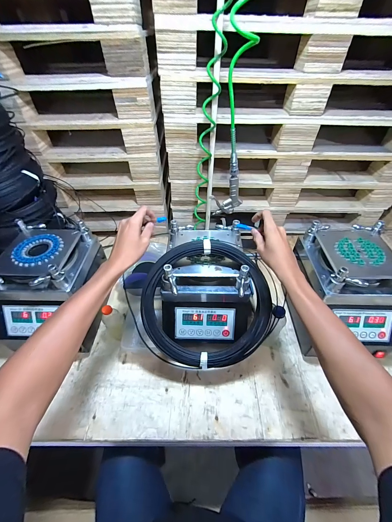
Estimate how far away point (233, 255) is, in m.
0.53
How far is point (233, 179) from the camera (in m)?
0.61
